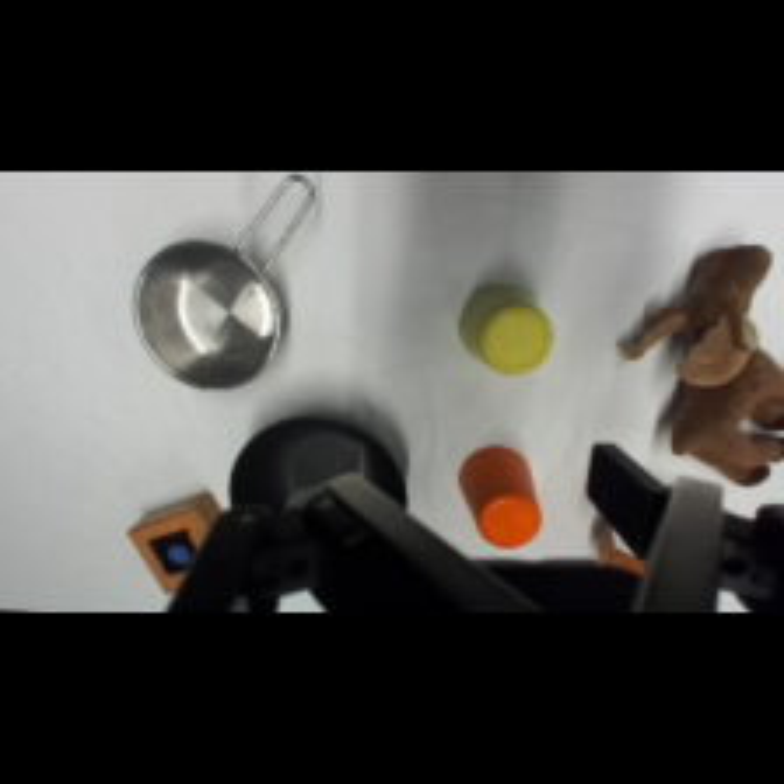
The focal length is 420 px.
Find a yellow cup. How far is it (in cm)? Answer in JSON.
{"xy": [502, 327], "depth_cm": 33.5}
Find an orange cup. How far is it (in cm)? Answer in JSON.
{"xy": [495, 484], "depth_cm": 39.7}
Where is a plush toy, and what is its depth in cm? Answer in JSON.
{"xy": [729, 379], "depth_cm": 36.8}
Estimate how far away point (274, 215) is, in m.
0.40
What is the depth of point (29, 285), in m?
0.43
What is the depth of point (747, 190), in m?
0.37
